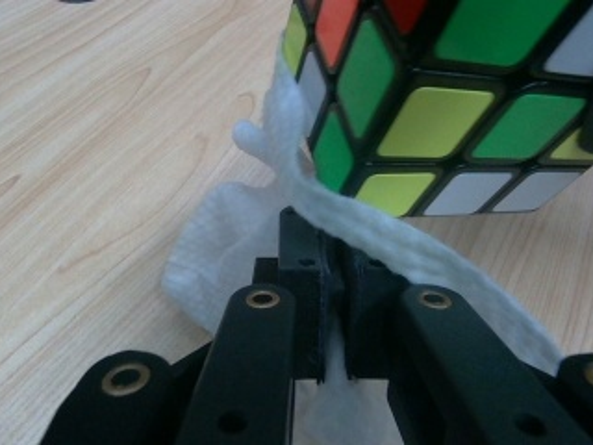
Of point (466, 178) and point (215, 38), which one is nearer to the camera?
point (466, 178)

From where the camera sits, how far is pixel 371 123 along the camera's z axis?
0.206ft

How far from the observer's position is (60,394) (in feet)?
0.491

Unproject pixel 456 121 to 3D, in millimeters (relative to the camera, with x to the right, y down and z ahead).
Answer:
(25, -16, 63)

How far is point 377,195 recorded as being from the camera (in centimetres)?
7.7

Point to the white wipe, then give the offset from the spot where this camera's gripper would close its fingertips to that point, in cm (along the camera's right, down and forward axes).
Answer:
(377, 245), offset (0.9, -0.3, -3.6)

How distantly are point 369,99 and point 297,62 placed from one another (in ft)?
0.126

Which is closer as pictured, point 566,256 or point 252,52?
point 566,256

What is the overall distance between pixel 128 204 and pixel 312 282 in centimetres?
14.5

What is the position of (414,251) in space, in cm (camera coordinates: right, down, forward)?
(2.3, 0.6, 7.9)

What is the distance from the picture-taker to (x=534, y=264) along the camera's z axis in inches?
7.56

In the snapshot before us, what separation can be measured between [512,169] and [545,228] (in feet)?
0.490

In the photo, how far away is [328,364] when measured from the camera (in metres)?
0.084

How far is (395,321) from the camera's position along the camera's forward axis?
75mm

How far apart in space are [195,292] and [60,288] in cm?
6.0

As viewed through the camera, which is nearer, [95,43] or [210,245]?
[210,245]

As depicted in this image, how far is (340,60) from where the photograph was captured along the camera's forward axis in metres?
0.070

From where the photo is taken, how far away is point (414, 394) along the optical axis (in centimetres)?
6.7
